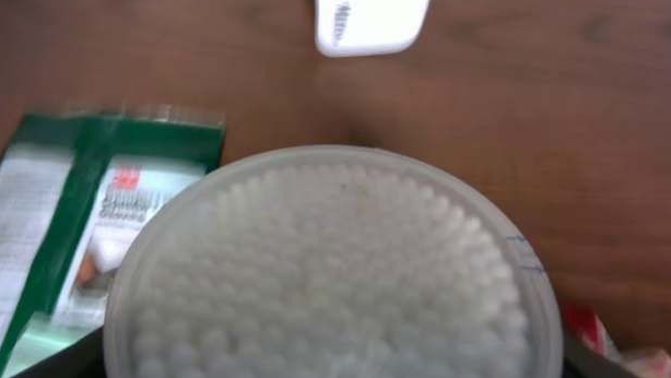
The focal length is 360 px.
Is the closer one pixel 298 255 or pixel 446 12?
pixel 298 255

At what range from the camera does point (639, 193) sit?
0.281 m

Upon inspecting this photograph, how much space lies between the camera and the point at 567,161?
0.287m

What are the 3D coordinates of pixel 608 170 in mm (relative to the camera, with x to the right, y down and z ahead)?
(220, -15, 287)

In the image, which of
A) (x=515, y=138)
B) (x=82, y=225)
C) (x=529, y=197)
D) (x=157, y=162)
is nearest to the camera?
(x=82, y=225)

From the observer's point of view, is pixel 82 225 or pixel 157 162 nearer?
pixel 82 225

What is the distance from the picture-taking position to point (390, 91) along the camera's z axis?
0.972 feet

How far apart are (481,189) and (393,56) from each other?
0.139 meters

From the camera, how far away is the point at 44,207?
208mm

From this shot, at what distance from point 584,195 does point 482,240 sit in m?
0.257

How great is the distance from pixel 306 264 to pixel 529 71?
33.9cm

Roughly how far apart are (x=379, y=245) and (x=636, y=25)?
0.467 m

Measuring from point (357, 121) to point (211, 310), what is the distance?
232mm

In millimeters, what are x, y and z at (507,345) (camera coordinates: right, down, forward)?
(30, 27, 62)

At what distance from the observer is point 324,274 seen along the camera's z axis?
0.067 meters

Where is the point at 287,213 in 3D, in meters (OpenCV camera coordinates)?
(-0.010, 0.005, 0.076)

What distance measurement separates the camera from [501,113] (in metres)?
0.300

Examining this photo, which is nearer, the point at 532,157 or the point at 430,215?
the point at 430,215

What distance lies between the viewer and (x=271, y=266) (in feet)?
0.224

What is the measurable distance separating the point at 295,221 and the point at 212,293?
21 mm

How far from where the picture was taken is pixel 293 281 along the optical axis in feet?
0.218

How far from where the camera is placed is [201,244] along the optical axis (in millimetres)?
71

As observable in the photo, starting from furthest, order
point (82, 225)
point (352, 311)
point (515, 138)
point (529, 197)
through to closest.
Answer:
point (515, 138) → point (529, 197) → point (82, 225) → point (352, 311)
